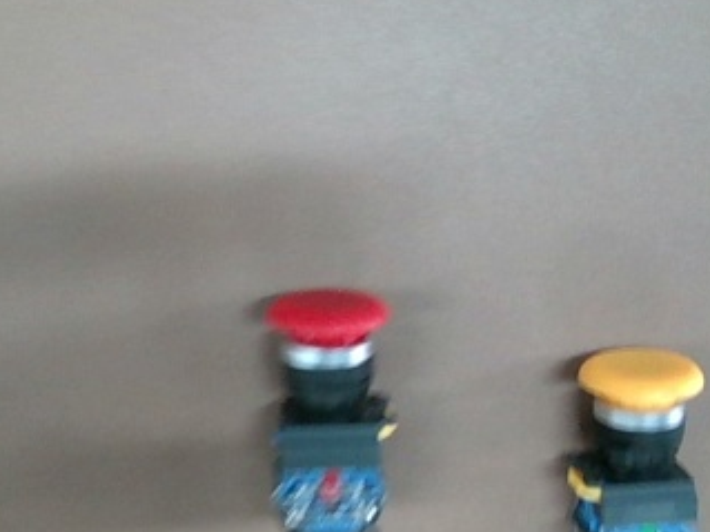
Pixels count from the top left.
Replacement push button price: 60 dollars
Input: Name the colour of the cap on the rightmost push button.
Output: The cap is yellow-orange.
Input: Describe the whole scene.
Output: Two mushroom-head push buttons lie on a plain grey-brown surface, one with a red cap and one with a yellow-orange cap. Each has a silver collar and a dark body, and both are partly cut off or close to the bottom of the slightly blurry photo. Soft shadows fall across the surface on the left.
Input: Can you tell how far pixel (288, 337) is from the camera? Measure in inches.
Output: 10.5 inches
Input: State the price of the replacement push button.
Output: 60 dollars
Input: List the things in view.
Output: Two mushroom-head push buttons, a plain surface
